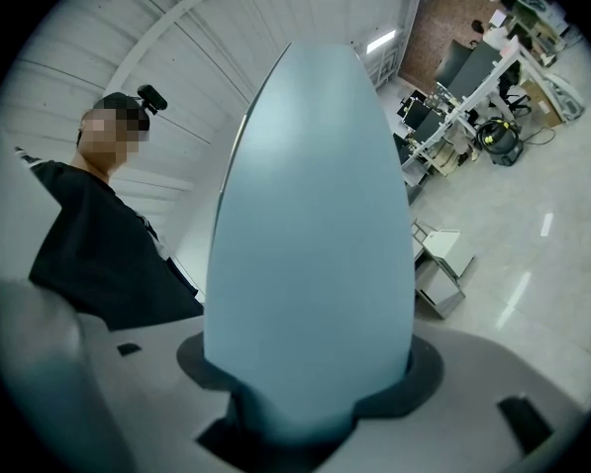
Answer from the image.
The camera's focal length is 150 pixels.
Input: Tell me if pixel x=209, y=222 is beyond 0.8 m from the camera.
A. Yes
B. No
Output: A.
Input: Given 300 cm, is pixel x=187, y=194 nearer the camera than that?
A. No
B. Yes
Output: B.
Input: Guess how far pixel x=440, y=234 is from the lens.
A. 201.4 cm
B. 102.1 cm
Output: B.
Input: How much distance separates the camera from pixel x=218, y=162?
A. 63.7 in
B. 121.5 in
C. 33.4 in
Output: A.
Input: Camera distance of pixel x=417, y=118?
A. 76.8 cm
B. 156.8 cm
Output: B.
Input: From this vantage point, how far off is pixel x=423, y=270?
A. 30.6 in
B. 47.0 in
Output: A.
